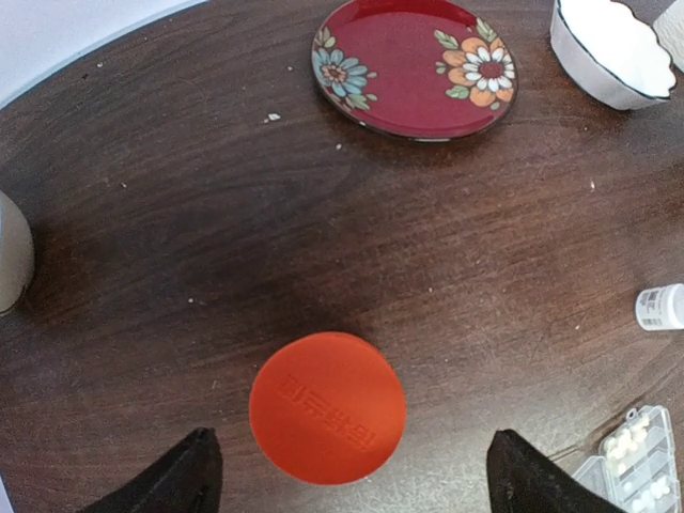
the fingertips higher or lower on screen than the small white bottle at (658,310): lower
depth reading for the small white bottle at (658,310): 19.2 centimetres
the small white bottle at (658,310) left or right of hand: right
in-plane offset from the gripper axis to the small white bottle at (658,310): right 21.8 centimetres / down 2.1 centimetres
